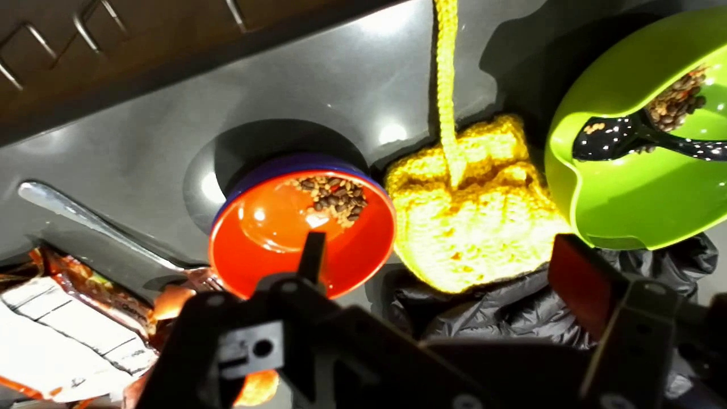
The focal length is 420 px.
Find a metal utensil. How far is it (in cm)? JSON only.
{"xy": [36, 192], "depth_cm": 28.6}
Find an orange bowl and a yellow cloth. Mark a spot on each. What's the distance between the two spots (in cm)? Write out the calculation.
Orange bowl: pixel (266, 222), depth ~ 34.0 cm
Yellow cloth: pixel (480, 222), depth ~ 33.3 cm
Offset in the image plane ~ 17.3 cm
Depth offset = 34.0 - 33.3 = 0.7 cm
Straight-line distance = sqrt(offset in the image plane**2 + depth offset**2) = sqrt(17.3**2 + 0.7**2) = 17.3 cm
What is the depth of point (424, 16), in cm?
26.4
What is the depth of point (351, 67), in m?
0.28
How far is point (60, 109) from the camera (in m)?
0.27
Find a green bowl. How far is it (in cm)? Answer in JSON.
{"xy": [639, 200], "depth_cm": 36.2}
